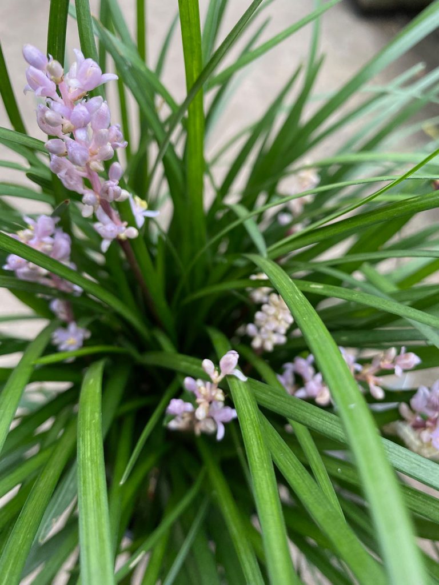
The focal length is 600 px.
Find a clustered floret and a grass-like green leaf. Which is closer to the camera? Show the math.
Clustered floret: at (82, 139), depth: about 14.2 cm
Grass-like green leaf: at (160, 529), depth: about 18.8 cm
Depths: 14.2 < 18.8
Answer: clustered floret
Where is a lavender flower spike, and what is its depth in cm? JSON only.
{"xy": [206, 400], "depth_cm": 17.3}
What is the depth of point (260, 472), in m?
0.139
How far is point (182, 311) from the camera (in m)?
0.242
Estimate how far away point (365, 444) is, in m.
0.113
